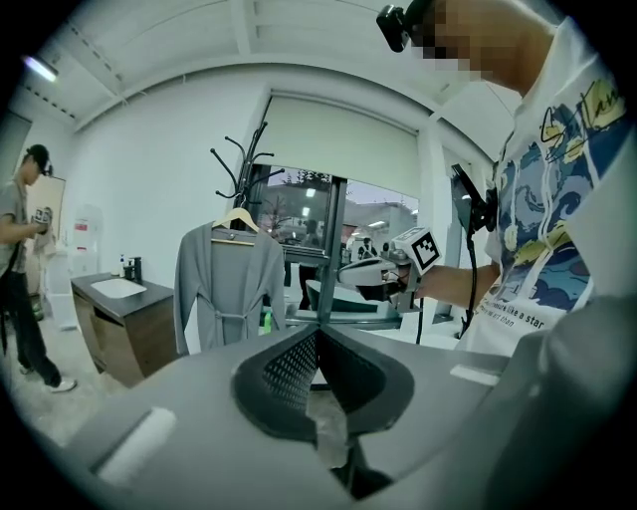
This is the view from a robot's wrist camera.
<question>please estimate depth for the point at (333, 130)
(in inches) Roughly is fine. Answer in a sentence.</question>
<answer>The z-distance from the camera to the point at (333, 130) is 42in.</answer>
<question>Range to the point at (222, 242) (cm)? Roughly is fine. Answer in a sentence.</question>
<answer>From where the picture was taken, the point at (222, 242) is about 57cm away.</answer>
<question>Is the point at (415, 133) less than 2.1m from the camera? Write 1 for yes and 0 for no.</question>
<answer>1</answer>
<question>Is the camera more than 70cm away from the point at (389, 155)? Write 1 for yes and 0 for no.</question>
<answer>1</answer>
